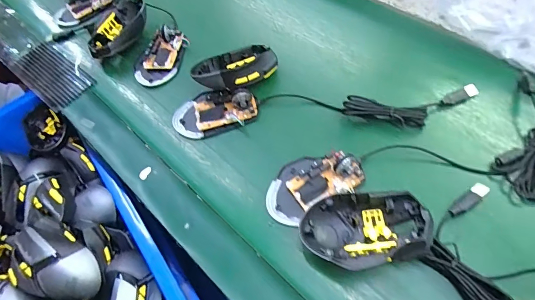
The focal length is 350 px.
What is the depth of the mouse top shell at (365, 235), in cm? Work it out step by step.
Endpoints: (299, 233), (433, 229)
Actual size ~ 12.9 cm
Size in the image = sqrt((433 - 299)**2 + (233 - 229)**2) = 134 px
Depth = focal length * actual size / size in the image = 350 * 12.9 / 134 = 33.7 cm
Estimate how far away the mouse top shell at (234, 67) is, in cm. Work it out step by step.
Endpoints: (195, 81), (277, 57)
Actual size ~ 11.4 cm
Size in the image = sqrt((277 - 195)**2 + (81 - 57)**2) = 85 px
Depth = focal length * actual size / size in the image = 350 * 11.4 / 85 = 46.9 cm
